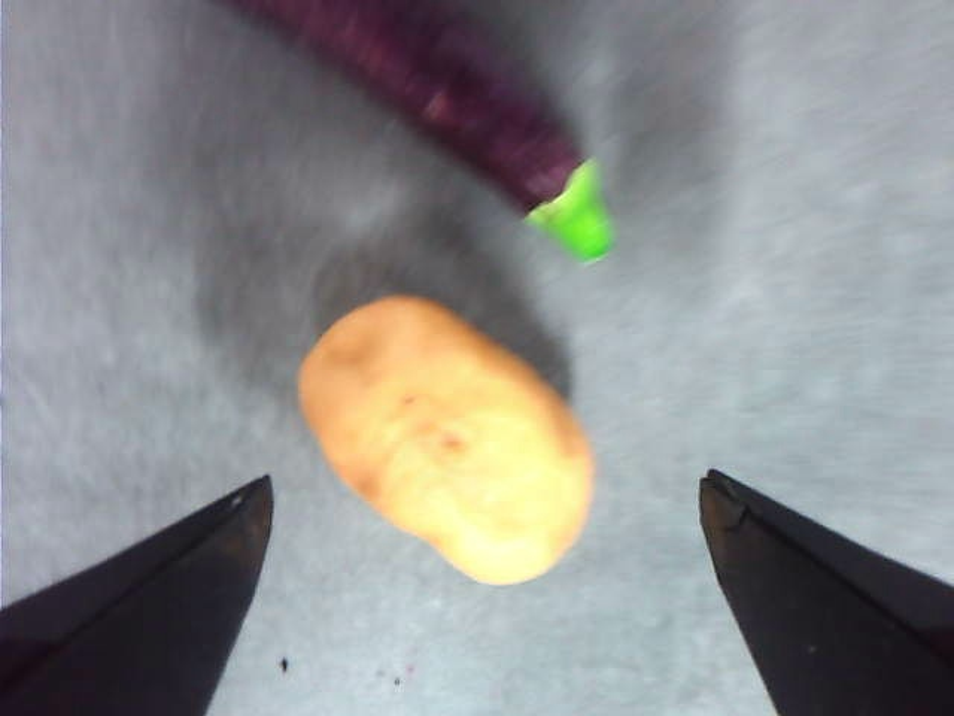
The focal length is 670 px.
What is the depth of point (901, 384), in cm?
26.5
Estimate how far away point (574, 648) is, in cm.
25.6
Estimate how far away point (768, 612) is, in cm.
10.9
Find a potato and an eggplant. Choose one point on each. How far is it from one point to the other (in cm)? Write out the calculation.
Potato: at (433, 421), depth ~ 17.8 cm
Eggplant: at (422, 58), depth ~ 18.7 cm
Difference across the image ~ 9.9 cm
Depth difference = 18.7 - 17.8 = 0.9 cm
Total distance = sqrt(difference across the image**2 + depth difference**2) = sqrt(9.9**2 + 0.9**2) = 9.9 cm
